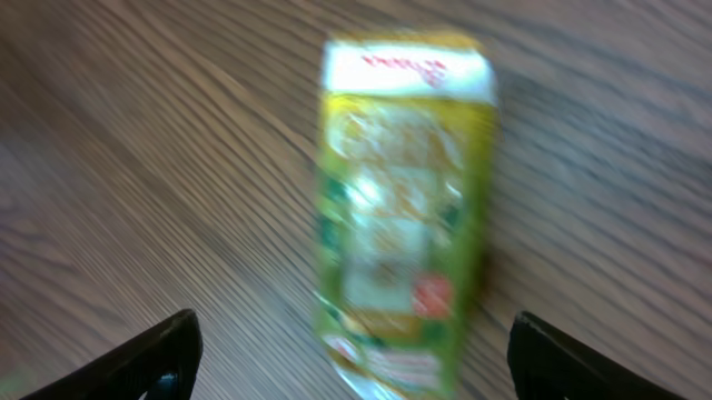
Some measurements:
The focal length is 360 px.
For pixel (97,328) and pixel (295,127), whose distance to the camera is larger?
pixel (97,328)
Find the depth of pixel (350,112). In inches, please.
5.1
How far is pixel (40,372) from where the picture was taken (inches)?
10.0
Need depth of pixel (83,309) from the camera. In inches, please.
9.3
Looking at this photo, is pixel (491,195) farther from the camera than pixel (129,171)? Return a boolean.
false
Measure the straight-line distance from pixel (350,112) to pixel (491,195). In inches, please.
2.8
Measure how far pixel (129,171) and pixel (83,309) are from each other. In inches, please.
4.0
